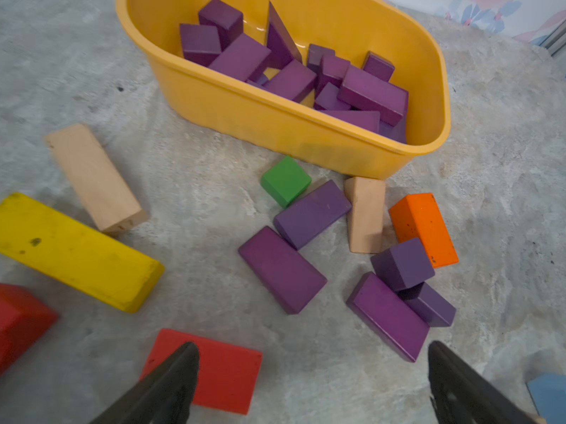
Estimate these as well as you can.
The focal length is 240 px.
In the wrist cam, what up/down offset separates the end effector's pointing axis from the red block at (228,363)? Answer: Down 4.5 centimeters.
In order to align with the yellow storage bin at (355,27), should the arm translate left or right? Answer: Right.
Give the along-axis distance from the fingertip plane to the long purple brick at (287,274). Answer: Roughly 6.5 centimeters.
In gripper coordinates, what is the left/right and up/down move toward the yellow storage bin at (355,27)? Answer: Right 4.2 centimeters, then up 13.9 centimeters.
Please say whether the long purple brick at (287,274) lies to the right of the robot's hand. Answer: No.
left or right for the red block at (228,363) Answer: Left.
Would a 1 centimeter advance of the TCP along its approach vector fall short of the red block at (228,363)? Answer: Yes.
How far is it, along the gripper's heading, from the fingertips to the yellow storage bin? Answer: Roughly 23.7 centimeters.
